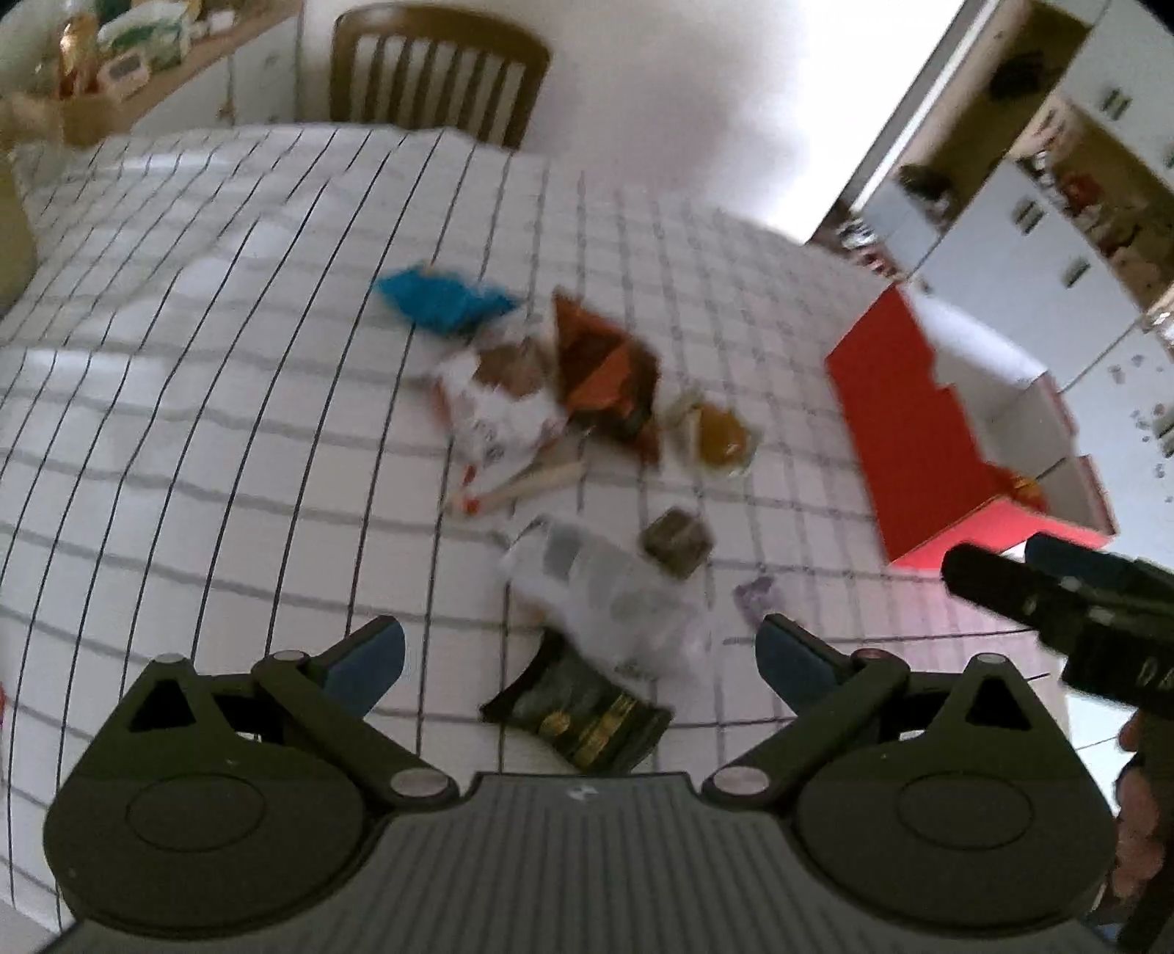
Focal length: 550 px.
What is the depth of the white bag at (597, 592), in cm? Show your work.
True span ≈ 10.9 cm
Opposite edges: (522, 531), (701, 677)
Apparent span = √((701 − 522)² + (677 − 531)²) = 231 px
Depth = focal length × true span ÷ apparent span = 550 × 10.9 ÷ 231 = 26.0 cm
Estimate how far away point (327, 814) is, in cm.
5.0
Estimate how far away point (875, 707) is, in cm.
7.3
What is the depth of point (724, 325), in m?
0.431
